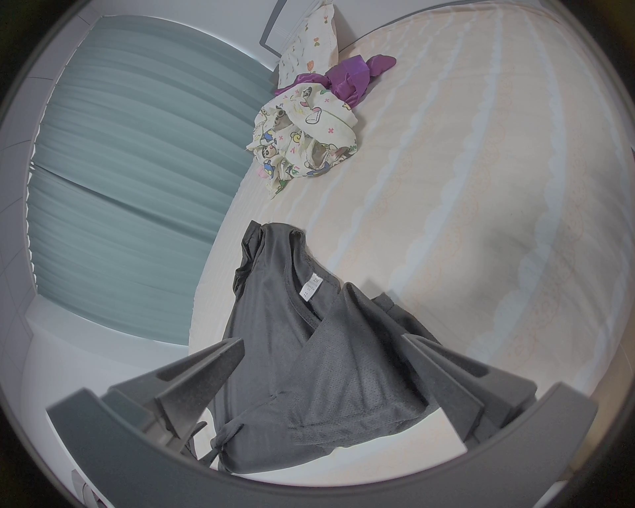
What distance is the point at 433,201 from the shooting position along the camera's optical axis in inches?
4.82

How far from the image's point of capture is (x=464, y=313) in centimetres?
8.3

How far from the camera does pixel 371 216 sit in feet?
0.555

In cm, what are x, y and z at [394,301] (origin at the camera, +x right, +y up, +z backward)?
(6.0, -3.7, -12.4)

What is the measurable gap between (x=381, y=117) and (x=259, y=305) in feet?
1.167

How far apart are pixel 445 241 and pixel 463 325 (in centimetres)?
6.0

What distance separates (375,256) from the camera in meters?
0.152

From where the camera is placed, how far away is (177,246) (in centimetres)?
135.3

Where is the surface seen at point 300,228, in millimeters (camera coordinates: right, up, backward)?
(-26, 40, -265)

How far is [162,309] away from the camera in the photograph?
1.526 m

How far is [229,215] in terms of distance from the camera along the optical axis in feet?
3.283

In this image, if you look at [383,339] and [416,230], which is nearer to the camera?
[383,339]

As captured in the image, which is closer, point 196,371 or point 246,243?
point 196,371

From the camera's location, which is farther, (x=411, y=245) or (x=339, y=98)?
(x=339, y=98)

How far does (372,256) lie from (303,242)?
0.366ft

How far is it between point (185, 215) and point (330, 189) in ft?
5.264

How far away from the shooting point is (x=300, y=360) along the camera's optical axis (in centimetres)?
14.4

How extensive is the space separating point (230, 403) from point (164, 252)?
5.549ft

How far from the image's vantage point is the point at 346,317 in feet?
0.399

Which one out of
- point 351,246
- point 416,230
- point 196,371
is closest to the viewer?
point 196,371

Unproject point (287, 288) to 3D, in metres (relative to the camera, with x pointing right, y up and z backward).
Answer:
(-0.038, -0.045, -0.217)

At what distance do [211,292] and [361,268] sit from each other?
0.761 meters

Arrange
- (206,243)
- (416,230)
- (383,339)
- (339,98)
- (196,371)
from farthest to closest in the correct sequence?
1. (206,243)
2. (339,98)
3. (416,230)
4. (383,339)
5. (196,371)
